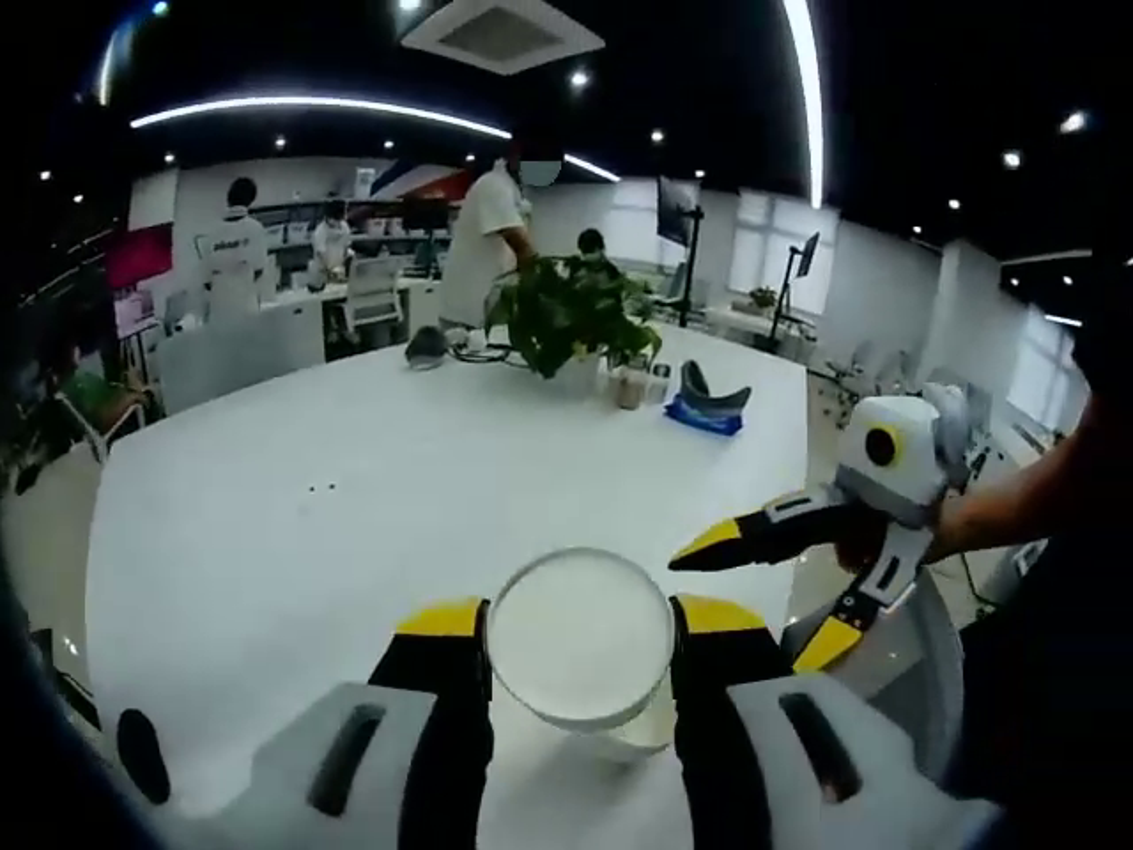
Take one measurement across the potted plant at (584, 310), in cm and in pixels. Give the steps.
Actual size ≈ 35.9 cm
Opposite edges: (488, 326), (647, 301)
Size in pixels = sqrt((647 - 488)^2 + (326 - 301)^2) = 161 px
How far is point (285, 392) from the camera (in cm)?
72.1
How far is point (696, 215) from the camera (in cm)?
190.9
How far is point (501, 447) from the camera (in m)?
0.635
